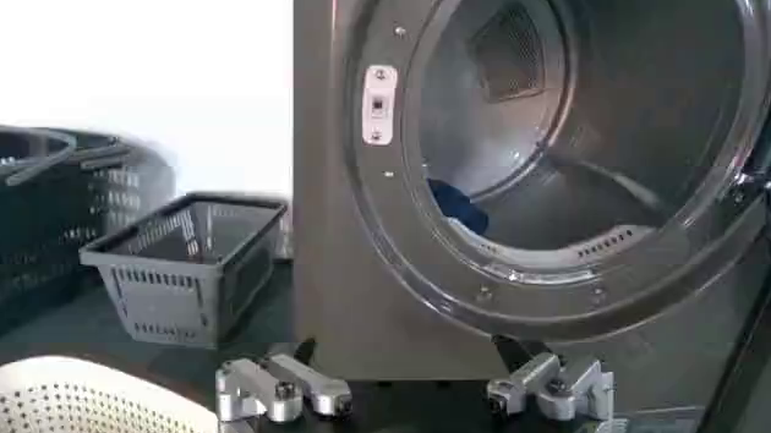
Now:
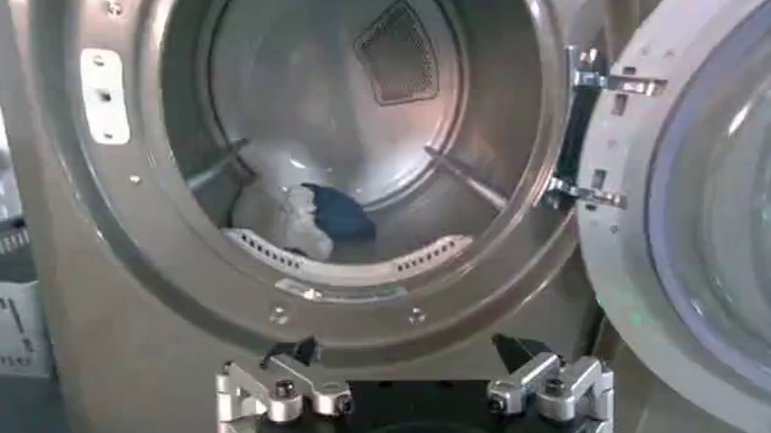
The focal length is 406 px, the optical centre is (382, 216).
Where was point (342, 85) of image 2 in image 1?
[452, 83]
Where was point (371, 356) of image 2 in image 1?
[561, 330]
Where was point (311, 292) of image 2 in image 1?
[513, 274]
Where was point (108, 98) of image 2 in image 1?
[379, 106]
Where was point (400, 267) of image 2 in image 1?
[581, 253]
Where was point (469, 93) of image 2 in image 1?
[575, 91]
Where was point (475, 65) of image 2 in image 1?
[585, 64]
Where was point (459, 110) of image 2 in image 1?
[563, 107]
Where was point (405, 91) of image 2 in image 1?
[512, 89]
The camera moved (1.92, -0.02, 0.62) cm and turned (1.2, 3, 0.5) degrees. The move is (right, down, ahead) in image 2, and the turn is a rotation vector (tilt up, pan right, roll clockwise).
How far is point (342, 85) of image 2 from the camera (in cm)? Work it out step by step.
Same point in image 1: (452, 83)
Lens distortion: small
Without the rotation = (452, 83) rotated by (-1.2, -3, -0.5) degrees = (429, 93)
Disparity in x = 429 − 342 = 87 px
Pixels from centre = 429 − 382 = 47 px
Depth = (focal length × move right − pixels from centre × move ahead) / disparity = (406 × 1.92 − 47 × 0.62) / 87 = (779.52 − 29.14) / 87 = 750.38 / 87 = 8.6 cm
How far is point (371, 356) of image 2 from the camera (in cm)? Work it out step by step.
Same point in image 1: (561, 330)
Lens distortion: small
Without the rotation = (561, 330) rotated by (-1.2, -3, -0.5) degrees = (538, 335)
Disparity in x = 538 − 371 = 167 px
Pixels from centre = 538 − 382 = 156 px
Depth = (focal length × move right − pixels from centre × move ahead) / disparity = (406 × 1.92 − 156 × 0.62) / 167 = (779.52 − 96.72) / 167 = 682.8 / 167 = 4.1 cm
